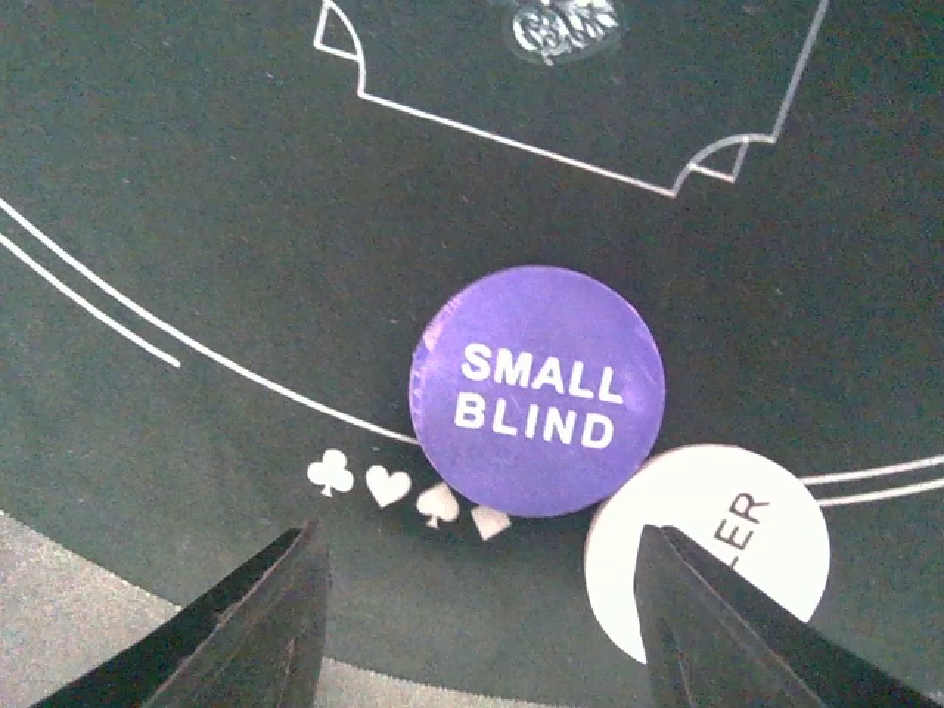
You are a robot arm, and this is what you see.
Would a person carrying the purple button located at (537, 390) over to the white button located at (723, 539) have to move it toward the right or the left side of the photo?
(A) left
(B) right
B
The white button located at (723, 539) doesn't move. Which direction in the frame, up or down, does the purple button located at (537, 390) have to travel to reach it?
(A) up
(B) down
B
